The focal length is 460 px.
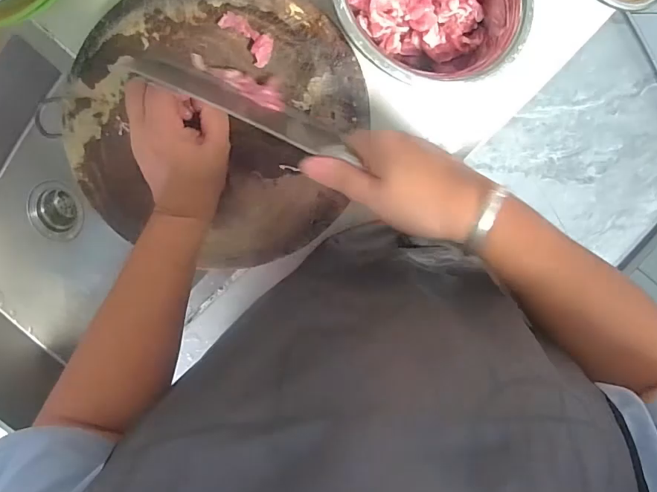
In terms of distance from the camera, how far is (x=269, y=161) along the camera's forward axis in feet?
1.376

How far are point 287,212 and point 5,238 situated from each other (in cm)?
60.0

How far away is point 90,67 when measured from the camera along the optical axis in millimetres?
361

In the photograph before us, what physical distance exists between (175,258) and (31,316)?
613mm

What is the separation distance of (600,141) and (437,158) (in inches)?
53.44

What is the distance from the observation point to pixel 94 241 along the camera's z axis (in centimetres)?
71.3

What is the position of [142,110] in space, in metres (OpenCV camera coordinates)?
(-0.145, -0.111, 0.333)

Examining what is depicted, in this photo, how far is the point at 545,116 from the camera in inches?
50.54

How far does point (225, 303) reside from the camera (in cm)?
50.9

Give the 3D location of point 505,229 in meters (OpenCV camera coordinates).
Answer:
(0.118, -0.011, 0.288)

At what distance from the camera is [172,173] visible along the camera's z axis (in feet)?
1.149

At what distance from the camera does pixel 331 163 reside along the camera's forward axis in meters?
0.328

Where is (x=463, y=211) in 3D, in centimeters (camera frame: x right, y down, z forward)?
(9.0, -2.3, 29.3)

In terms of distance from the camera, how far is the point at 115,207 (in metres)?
0.418

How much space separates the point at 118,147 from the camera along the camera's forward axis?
39.3 cm
